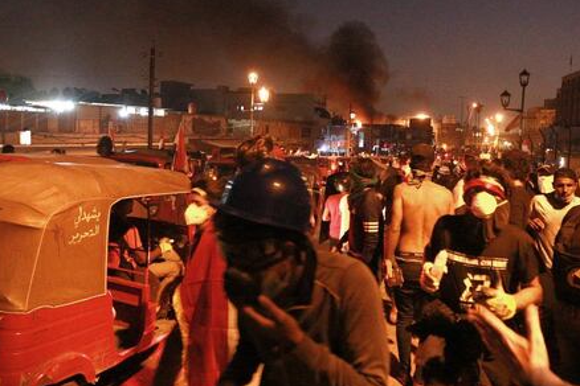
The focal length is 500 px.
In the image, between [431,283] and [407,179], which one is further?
[407,179]

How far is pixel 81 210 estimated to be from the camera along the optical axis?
409 centimetres

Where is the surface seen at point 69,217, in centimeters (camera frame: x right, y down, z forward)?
(-174, 19, 398)

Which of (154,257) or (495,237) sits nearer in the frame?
(495,237)

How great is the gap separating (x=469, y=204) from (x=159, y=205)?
4.38m

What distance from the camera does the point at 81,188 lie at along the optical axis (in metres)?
4.17

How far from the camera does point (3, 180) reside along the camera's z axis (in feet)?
13.3

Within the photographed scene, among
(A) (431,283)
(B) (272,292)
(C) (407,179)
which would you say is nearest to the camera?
(B) (272,292)

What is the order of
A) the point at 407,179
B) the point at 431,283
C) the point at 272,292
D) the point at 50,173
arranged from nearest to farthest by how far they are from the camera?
the point at 272,292 < the point at 431,283 < the point at 50,173 < the point at 407,179

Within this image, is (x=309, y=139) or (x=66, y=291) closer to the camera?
(x=66, y=291)

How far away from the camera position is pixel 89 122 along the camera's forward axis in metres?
37.7

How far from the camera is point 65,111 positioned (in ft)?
122

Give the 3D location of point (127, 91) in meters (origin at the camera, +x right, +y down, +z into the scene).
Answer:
(-21.34, -13.40, 65.16)

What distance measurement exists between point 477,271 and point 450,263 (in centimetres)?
18

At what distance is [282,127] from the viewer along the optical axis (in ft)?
163

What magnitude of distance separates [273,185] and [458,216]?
7.73 feet

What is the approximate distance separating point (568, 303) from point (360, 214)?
326cm

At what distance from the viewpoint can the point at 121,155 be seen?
8405 mm

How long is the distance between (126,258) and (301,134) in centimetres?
4876

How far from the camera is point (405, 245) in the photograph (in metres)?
5.30

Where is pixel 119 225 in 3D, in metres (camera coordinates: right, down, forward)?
(-2.12, 0.39, 6.31)

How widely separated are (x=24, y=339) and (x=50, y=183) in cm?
118

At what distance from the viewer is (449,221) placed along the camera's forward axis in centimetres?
375
